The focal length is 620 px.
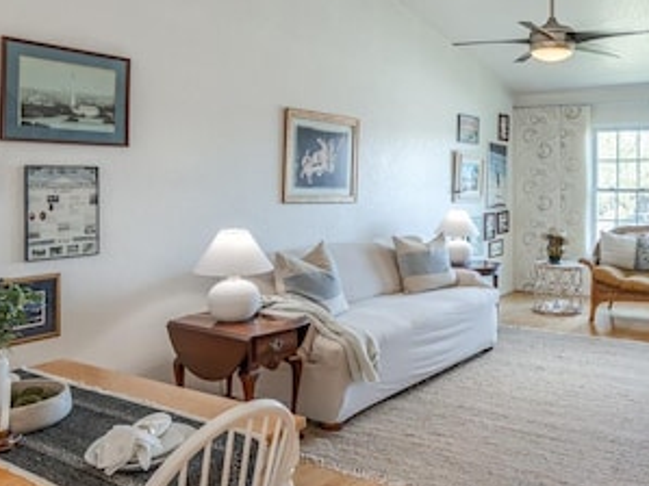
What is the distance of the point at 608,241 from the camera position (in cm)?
586

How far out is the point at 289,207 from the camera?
4411 mm

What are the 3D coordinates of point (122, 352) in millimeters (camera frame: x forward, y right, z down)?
(3563, -1001, 548)

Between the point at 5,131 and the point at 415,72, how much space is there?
3.38 m

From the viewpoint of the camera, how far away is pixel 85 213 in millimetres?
3360

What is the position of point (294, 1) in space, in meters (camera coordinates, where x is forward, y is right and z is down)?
(4.25, -0.19, -1.67)

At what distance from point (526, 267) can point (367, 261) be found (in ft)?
10.8

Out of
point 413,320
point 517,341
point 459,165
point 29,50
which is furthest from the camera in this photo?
point 459,165

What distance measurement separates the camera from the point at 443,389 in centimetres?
401

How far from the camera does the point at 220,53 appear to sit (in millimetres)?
3859

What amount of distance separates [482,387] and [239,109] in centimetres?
235

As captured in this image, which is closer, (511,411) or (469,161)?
(511,411)

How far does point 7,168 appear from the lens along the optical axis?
122 inches

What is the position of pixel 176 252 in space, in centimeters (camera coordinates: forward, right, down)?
(377, -79, 4)

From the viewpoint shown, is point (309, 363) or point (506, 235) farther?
point (506, 235)

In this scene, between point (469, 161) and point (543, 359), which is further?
point (469, 161)

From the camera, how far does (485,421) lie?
11.3 feet

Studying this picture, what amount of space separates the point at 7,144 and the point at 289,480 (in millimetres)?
2197

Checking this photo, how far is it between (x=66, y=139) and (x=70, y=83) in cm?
27

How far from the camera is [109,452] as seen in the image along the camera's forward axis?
1.56 m

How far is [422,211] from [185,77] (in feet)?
8.76

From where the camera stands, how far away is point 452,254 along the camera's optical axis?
5.32 meters

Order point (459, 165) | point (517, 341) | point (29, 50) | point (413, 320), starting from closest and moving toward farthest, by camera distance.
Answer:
1. point (29, 50)
2. point (413, 320)
3. point (517, 341)
4. point (459, 165)
